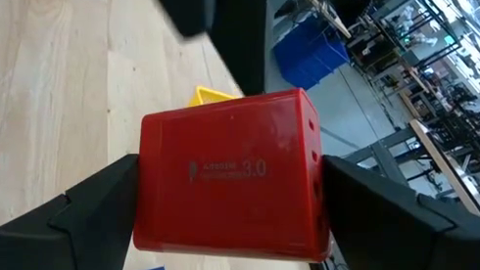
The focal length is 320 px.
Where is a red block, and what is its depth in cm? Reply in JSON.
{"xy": [230, 195], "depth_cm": 8.7}
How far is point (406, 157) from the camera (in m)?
2.605
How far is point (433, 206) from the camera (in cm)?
6.6
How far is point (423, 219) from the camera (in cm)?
6.1
